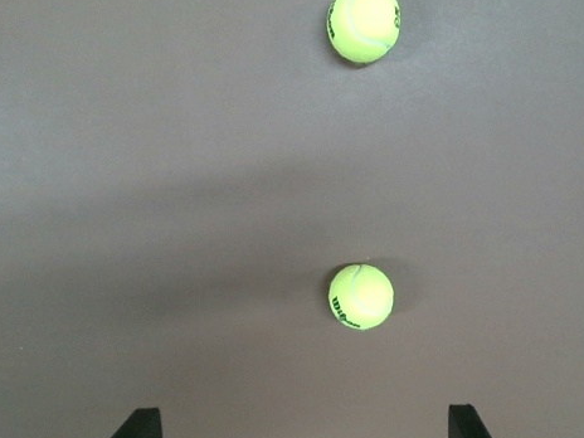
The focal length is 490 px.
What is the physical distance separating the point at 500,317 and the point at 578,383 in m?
0.14

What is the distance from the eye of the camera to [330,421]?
582 millimetres

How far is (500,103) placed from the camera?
1.583ft

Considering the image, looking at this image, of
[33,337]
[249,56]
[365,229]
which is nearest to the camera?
[249,56]

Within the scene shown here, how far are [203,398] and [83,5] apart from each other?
17.31 inches

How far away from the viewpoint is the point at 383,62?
1.584 feet

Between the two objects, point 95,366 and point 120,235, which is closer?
point 120,235

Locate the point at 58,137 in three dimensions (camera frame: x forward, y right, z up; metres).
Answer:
(0.525, -0.238, 0.083)

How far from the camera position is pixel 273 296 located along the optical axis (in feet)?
1.80

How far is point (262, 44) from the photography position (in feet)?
1.60

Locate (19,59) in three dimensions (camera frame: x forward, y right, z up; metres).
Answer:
(0.509, -0.267, 0.156)

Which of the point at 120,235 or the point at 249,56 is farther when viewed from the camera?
the point at 120,235

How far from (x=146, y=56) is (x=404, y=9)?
257 millimetres

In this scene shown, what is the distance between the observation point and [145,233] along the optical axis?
0.54 m

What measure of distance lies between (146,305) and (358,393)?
10.49 inches

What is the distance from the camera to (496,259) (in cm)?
52.0

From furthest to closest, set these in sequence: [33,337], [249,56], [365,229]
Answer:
[33,337]
[365,229]
[249,56]

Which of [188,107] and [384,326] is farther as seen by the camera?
[384,326]

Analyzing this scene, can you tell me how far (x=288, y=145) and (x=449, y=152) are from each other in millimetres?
168

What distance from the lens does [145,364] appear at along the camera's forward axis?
22.83 inches

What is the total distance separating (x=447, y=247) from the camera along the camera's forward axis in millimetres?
521

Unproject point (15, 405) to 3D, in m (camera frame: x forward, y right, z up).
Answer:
(0.604, -0.330, -0.225)

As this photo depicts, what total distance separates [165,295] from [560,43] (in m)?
0.49
